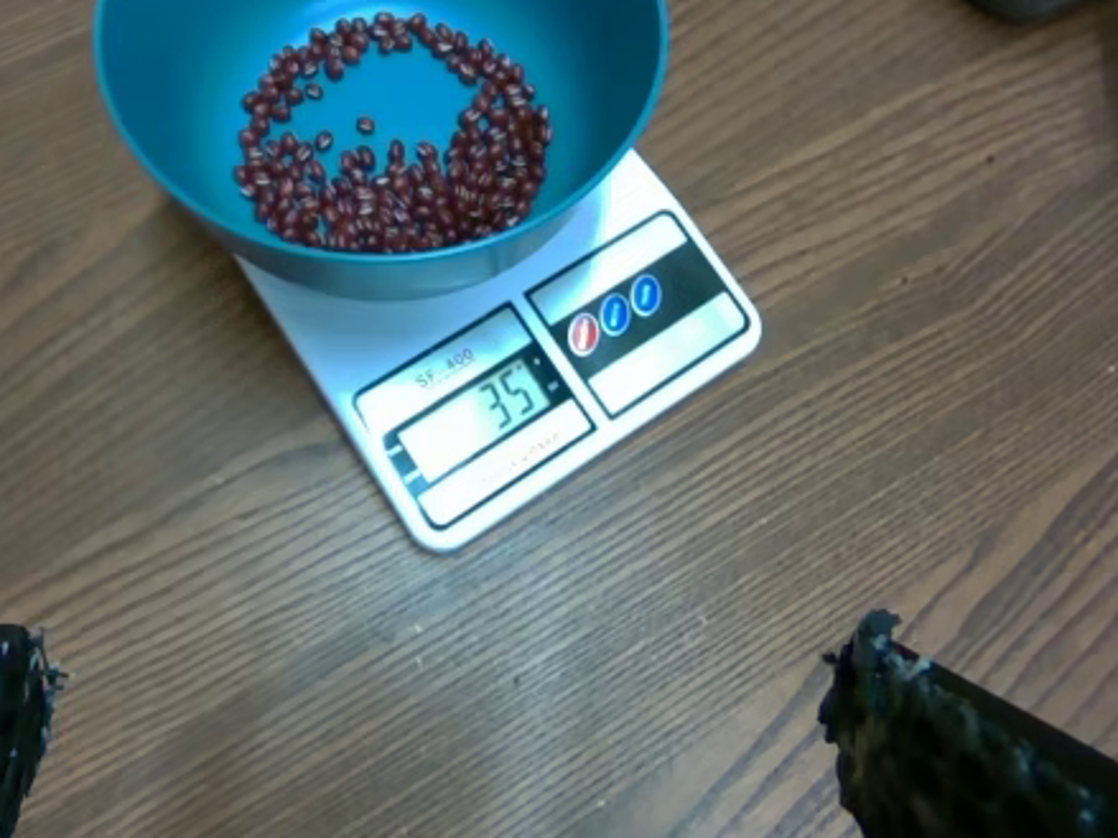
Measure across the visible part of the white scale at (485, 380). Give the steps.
Actual size ≈ 15.1 cm
Opposite edges: (337, 415), (673, 198)
Size in pixels = √((673 - 337)² + (415 - 198)²) = 400 px
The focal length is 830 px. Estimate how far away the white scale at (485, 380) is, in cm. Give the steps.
Depth = focal length × actual size / size in pixels = 830 × 15.1 / 400 = 31.3 cm
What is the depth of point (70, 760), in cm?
26.5
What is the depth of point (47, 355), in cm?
31.2
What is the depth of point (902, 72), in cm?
36.9
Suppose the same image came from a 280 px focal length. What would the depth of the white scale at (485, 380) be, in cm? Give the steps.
Depth = focal length × actual size / size in pixels = 280 × 15.1 / 400 = 10.6 cm
